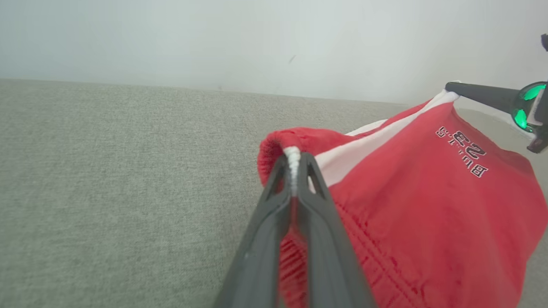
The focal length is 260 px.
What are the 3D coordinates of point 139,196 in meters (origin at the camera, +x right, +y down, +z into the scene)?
(-0.079, 0.025, 0.155)

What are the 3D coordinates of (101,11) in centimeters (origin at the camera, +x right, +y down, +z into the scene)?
(-23.1, -19.2, 34.7)

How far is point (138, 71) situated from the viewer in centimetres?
40.6

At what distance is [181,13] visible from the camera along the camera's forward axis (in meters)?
0.375

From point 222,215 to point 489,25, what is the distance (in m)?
0.742

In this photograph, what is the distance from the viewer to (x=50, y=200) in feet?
0.458

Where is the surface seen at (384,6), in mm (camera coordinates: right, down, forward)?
(205, -274, 450)

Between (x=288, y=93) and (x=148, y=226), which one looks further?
(x=288, y=93)

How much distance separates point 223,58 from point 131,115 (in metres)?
0.251

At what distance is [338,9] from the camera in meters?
0.433

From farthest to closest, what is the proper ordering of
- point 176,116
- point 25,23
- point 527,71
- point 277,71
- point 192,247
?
1. point 527,71
2. point 277,71
3. point 25,23
4. point 176,116
5. point 192,247

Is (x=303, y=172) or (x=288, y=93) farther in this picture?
(x=288, y=93)

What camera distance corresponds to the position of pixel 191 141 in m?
0.206

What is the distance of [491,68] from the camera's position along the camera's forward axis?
2.077 ft

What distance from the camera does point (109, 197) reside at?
14.9 cm

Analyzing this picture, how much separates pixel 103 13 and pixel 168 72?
111 mm

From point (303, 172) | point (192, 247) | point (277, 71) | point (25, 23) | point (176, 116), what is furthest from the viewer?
point (277, 71)

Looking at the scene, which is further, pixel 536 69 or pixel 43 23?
pixel 536 69

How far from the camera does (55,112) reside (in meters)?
0.200

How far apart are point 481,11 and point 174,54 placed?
645 mm

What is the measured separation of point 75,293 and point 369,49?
0.549 metres

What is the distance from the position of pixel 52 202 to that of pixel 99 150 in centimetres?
4.7

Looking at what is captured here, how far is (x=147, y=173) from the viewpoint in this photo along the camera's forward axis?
16.9 cm
